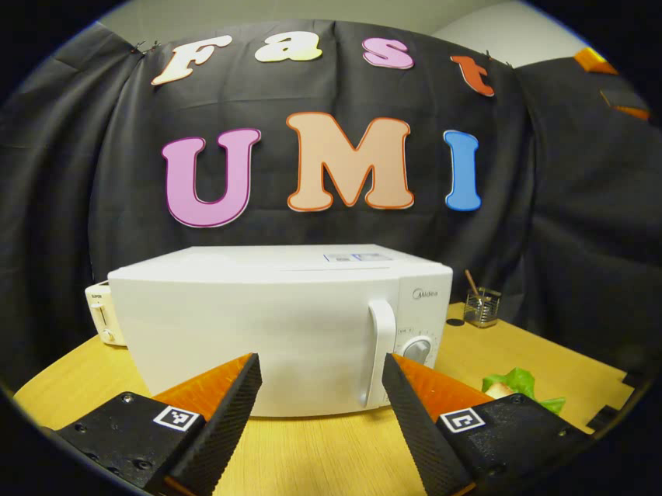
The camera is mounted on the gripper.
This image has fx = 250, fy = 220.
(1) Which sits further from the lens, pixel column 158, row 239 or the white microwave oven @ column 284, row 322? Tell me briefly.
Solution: Pixel column 158, row 239 is further away.
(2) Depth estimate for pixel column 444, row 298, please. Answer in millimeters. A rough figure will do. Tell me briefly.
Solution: The depth is 258 mm.
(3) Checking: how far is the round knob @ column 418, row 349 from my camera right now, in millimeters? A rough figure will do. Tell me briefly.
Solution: The depth is 256 mm.
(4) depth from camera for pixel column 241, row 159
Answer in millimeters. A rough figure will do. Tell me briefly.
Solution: It's about 575 mm away.
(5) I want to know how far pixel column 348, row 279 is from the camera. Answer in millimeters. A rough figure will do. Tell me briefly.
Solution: Depth: 233 mm.
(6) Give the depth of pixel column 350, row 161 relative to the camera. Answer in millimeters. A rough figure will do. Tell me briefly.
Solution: Around 585 mm.
